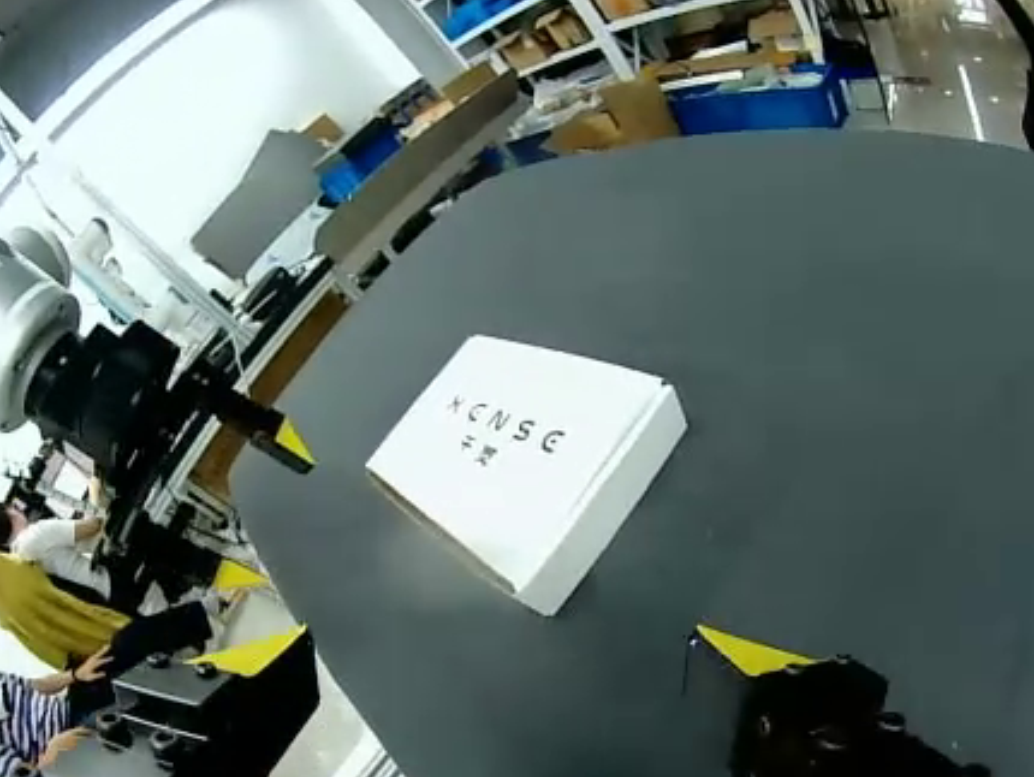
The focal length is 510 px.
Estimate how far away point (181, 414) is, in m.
0.27
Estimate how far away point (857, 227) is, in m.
0.29
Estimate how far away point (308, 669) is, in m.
0.11
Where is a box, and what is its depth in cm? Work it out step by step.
Location: (525, 465)
Endpoints: (457, 543), (598, 361)
Apparent size = √((598 - 457)² + (543 - 361)²) = 230 px
Actual size ≈ 13.5 cm
Distance from the camera = focal length × actual size / apparent size = 510 × 13.5 / 230 = 29.9 cm
